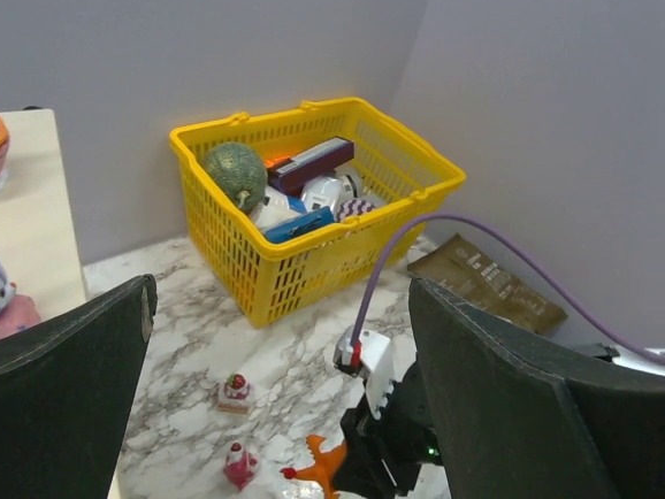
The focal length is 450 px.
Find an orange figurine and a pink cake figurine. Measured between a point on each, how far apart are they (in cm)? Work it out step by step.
Orange figurine: pixel (321, 473), depth ~ 50.7 cm
Pink cake figurine: pixel (242, 463), depth ~ 56.9 cm
Offset in the image plane ~ 10.0 cm
Depth offset = 56.9 - 50.7 = 6.2 cm
Total distance = sqrt(offset in the image plane**2 + depth offset**2) = sqrt(10.0**2 + 6.2**2) = 11.8 cm
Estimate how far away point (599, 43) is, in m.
0.72
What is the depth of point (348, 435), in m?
0.43
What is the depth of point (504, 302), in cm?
90.5
